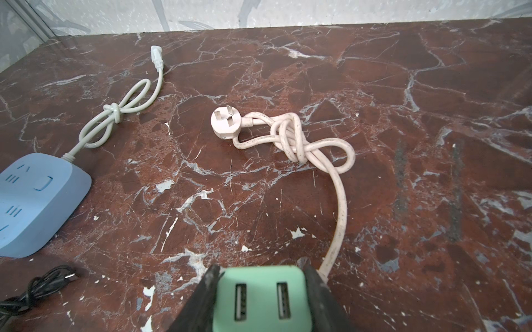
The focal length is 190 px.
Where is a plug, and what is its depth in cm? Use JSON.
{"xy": [226, 120], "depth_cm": 22.3}
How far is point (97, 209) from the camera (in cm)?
21.3
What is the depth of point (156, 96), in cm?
31.0
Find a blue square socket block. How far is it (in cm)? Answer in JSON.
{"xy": [45, 186], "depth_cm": 19.8}
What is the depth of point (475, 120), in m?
0.217
